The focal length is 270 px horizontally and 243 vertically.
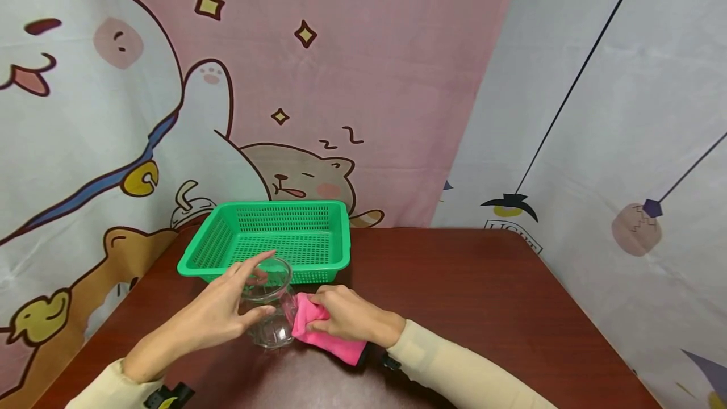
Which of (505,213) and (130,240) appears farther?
(505,213)

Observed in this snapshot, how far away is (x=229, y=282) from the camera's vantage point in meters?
0.39

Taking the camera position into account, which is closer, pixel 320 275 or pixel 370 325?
pixel 370 325

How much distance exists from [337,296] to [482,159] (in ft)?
1.70

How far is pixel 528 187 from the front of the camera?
73.3 centimetres

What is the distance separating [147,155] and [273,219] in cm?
32.3

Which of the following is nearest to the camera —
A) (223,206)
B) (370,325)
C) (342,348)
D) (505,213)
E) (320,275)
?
(370,325)

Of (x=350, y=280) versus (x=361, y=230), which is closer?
(x=350, y=280)

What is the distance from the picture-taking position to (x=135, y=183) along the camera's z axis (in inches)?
21.61

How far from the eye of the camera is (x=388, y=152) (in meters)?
0.65

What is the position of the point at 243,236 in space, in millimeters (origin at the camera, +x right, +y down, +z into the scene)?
(-318, 96, 754)

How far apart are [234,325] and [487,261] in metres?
0.61

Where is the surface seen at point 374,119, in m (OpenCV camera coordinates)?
(0.041, -0.212, 0.593)

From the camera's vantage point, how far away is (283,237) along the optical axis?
0.76 m

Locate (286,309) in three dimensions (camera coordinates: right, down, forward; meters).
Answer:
(-0.120, 0.196, 0.458)

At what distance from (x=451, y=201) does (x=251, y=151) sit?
0.56m

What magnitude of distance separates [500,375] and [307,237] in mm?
537

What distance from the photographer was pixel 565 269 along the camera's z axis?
64.9cm

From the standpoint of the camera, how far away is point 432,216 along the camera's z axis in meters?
0.80

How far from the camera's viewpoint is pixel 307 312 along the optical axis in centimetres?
48.4

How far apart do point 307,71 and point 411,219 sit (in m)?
0.51

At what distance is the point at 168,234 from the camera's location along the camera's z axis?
28.25 inches

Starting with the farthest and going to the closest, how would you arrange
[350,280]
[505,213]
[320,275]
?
[505,213], [350,280], [320,275]
